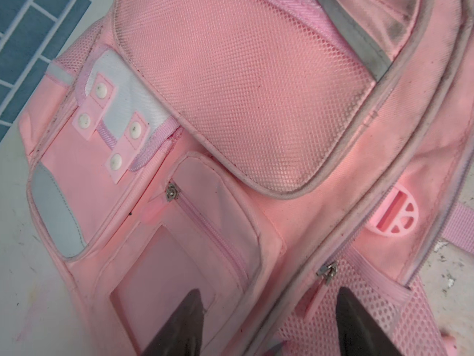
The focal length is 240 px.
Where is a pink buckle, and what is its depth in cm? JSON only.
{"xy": [394, 218], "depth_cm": 16.0}
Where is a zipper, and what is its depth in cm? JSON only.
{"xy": [173, 194], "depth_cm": 19.4}
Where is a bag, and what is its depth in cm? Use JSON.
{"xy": [251, 129], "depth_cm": 15.3}
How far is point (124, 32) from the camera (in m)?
0.214
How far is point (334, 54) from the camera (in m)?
0.133
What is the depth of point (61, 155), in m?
0.254
